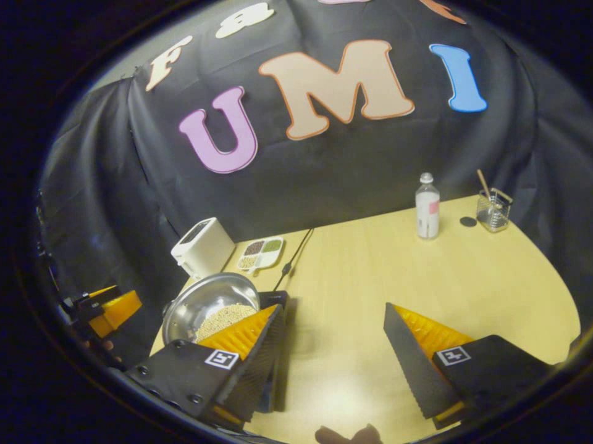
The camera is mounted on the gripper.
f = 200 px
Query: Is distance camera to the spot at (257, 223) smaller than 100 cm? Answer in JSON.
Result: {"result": true}
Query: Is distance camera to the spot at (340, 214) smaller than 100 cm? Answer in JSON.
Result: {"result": true}
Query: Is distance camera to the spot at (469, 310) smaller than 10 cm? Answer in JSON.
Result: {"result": false}
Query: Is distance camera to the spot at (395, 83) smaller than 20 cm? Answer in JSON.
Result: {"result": false}
